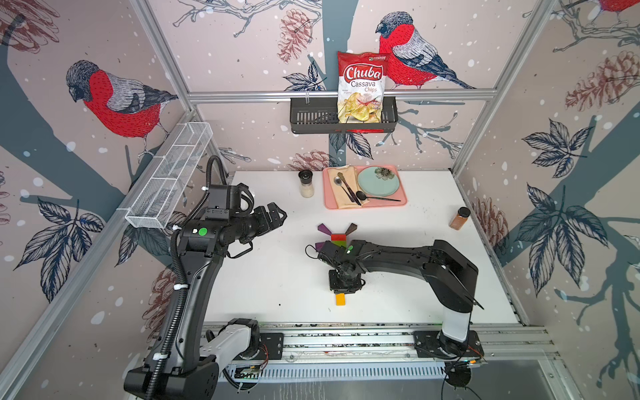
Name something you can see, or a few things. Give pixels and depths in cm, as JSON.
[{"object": "brown triangle block", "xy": [353, 227], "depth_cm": 99.3}, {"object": "glass salt grinder black cap", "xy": [307, 191], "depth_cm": 109.1}, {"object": "iridescent butter knife", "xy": [357, 200], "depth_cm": 110.3}, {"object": "mint green flower plate", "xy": [371, 181], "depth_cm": 116.6}, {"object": "black long spoon", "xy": [360, 195], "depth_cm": 110.8}, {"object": "brown spice bottle black cap", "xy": [457, 223], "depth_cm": 97.6}]
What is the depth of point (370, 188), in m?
1.138
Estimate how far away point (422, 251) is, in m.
0.523
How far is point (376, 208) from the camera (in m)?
1.076
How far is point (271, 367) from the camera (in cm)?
71.2
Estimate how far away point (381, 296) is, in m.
0.850
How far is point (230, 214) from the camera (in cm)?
50.4
